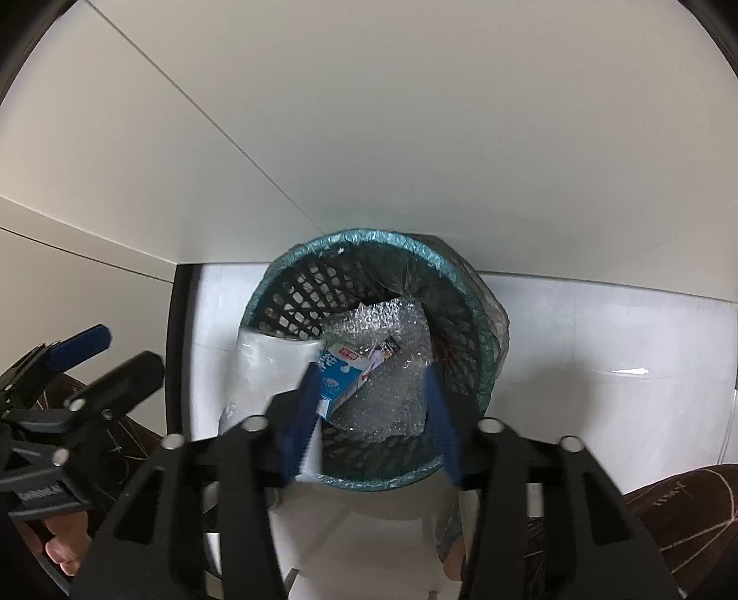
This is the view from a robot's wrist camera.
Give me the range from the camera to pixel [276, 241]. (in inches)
14.2 inches
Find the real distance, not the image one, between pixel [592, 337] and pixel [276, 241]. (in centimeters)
58.8 centimeters
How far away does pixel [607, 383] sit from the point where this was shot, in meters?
0.421 meters
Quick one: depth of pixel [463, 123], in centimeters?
12.2 centimeters
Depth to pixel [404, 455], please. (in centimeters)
29.0 centimeters
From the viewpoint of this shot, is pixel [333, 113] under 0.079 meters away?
No
